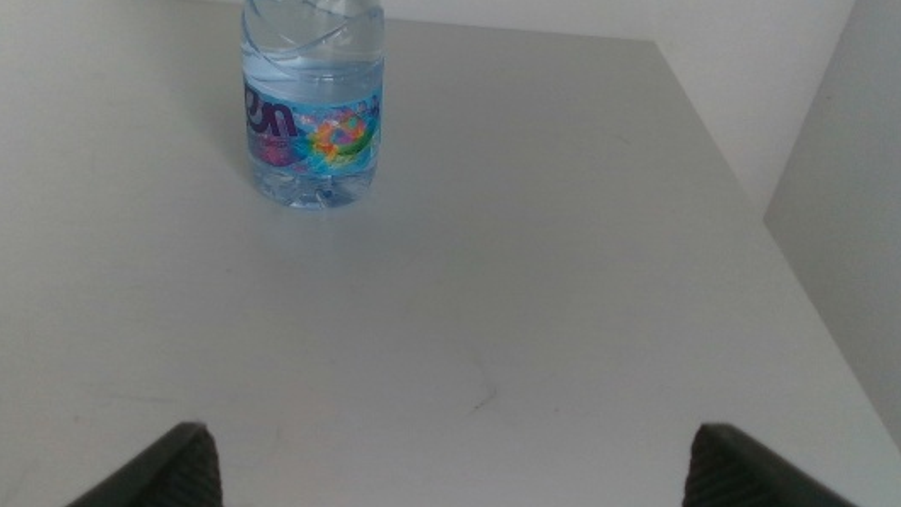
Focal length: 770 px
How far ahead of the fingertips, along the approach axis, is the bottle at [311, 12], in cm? 23.9
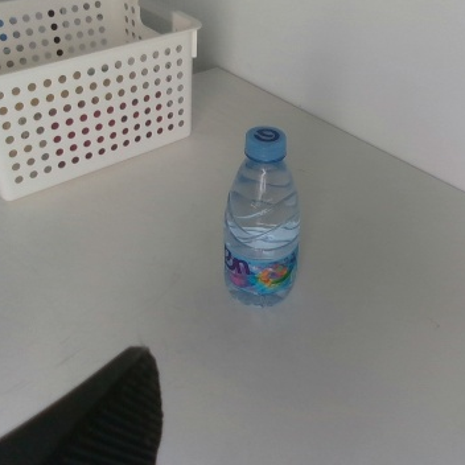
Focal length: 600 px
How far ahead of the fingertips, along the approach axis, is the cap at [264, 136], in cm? 33.4
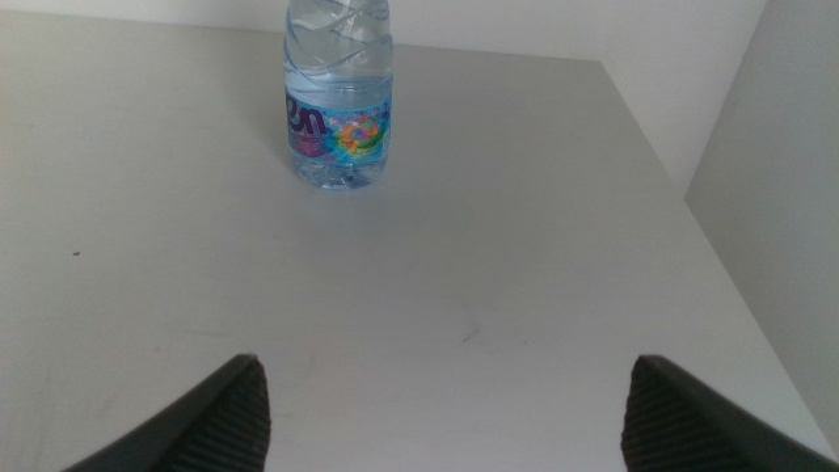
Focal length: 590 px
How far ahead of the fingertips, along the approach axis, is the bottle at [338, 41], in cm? 24.0
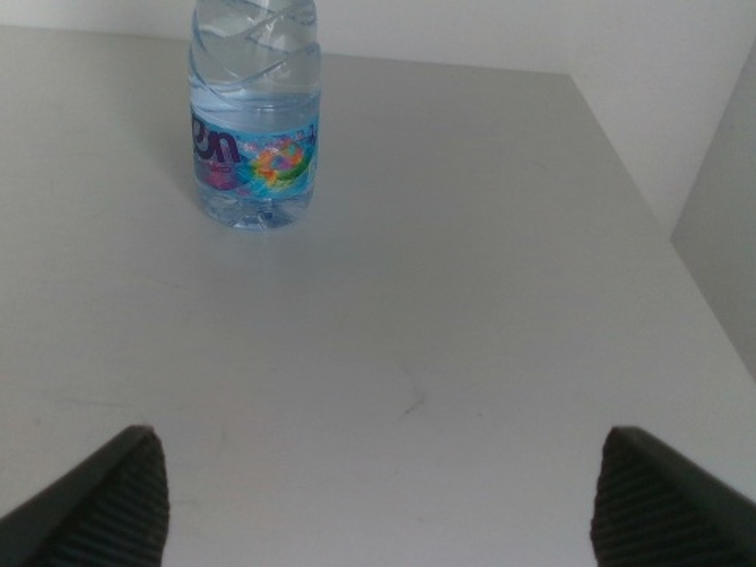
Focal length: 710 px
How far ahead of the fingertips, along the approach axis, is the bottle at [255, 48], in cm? 23.9
